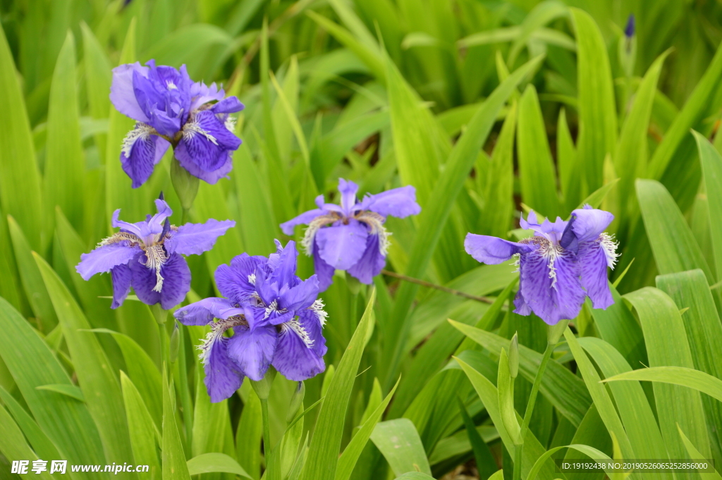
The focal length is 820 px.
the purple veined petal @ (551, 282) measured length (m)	0.047
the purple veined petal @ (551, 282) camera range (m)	0.445
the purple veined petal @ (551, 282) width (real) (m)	0.033
